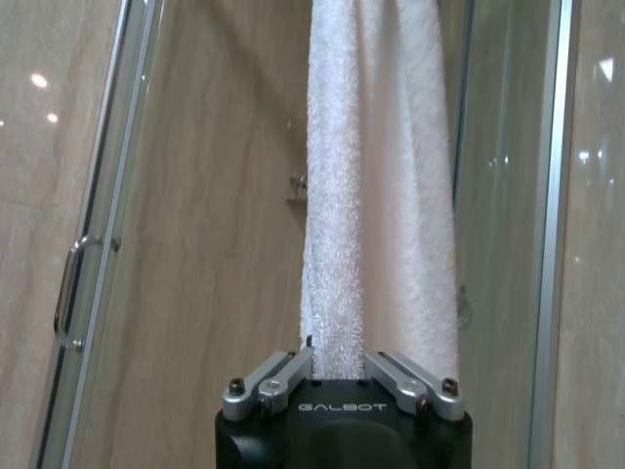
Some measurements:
- What depth would a depth sensor at the camera report for the hanging towel at pixel [376, 176]?
- 0.217 m
- Depth to pixel [50, 184], please.
- 0.890 m
- distance from camera to pixel [600, 209]?
- 0.651 m
- farther from camera: pixel [413, 107] than pixel [77, 67]?
- no
- Judging by depth only, is pixel [601, 207] nearer to the viewer than pixel [6, 223]?
- yes
- Now find how far pixel [77, 67] is from pixel [600, 209].
- 1.350 m
